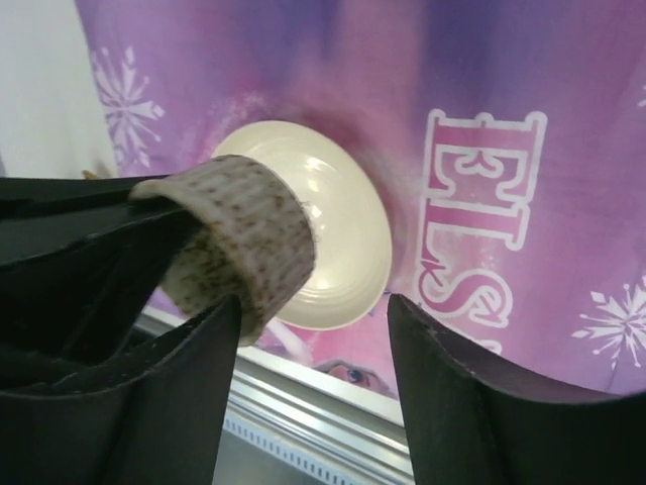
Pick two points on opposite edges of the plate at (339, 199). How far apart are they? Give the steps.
True span ≈ 18.5 cm
Edge pixels: (276, 121), (353, 322)
Apparent span = √((353 - 276)² + (322 - 121)²) = 215 px
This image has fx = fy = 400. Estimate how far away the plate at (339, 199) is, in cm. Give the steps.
Depth = focal length · true span / apparent span = 400 · 18.5 / 215 = 34.4 cm
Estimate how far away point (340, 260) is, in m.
0.365
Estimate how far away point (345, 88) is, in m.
0.304
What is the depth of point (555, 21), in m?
0.229
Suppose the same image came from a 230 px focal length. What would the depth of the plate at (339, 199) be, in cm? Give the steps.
Depth = focal length · true span / apparent span = 230 · 18.5 / 215 = 19.8 cm
